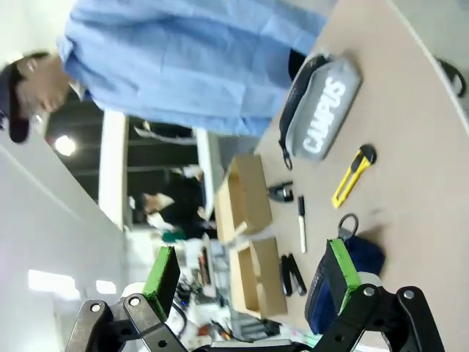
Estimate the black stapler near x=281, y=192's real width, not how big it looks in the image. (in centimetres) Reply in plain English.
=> The real-world width of the black stapler near x=281, y=192 is close to 4.9 centimetres.
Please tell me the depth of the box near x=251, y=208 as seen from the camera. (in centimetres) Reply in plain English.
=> The camera is separated from the box near x=251, y=208 by 82.5 centimetres.
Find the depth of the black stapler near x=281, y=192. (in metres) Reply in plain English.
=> The camera sees the black stapler near x=281, y=192 at a depth of 0.709 metres.
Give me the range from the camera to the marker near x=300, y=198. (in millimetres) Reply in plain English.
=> The marker near x=300, y=198 has a depth from the camera of 620 millimetres.
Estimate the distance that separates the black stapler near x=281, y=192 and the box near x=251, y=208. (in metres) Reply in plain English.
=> The distance separating the black stapler near x=281, y=192 and the box near x=251, y=208 is roughly 0.146 metres.
